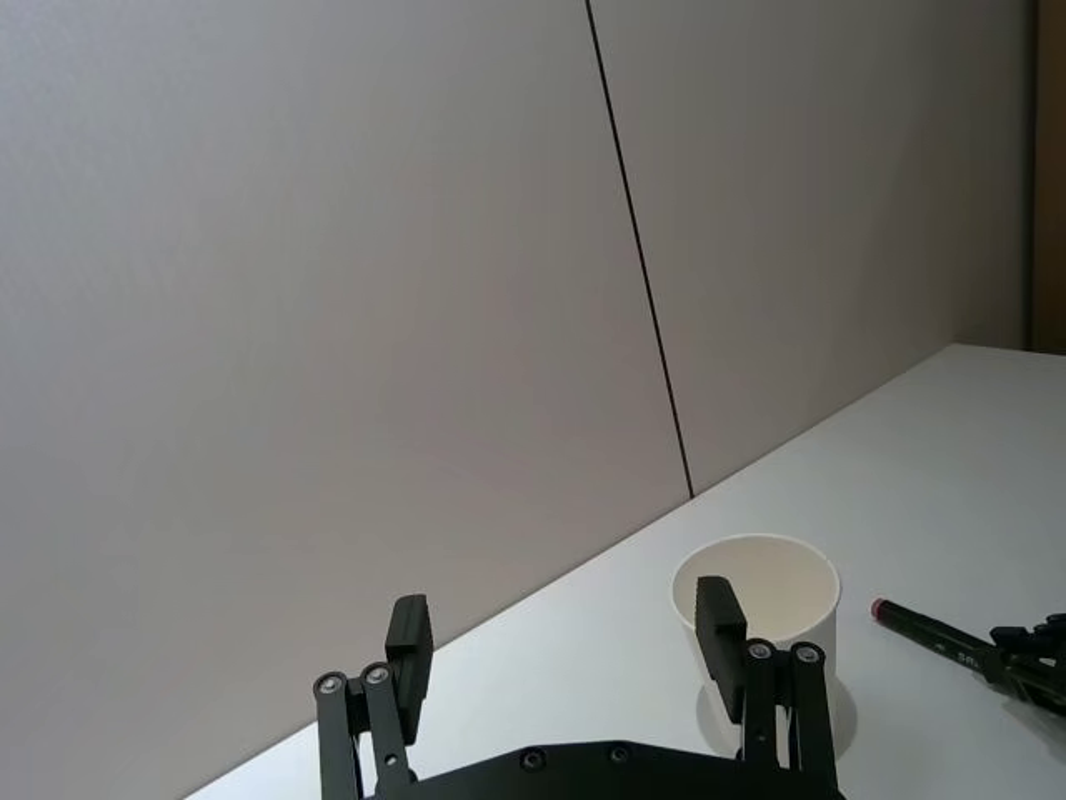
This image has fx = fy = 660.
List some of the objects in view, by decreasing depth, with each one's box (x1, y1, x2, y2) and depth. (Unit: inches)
1. black marker pen: [871, 598, 993, 675]; 15.4 in
2. white paper cup: [671, 533, 841, 757]; 14.7 in

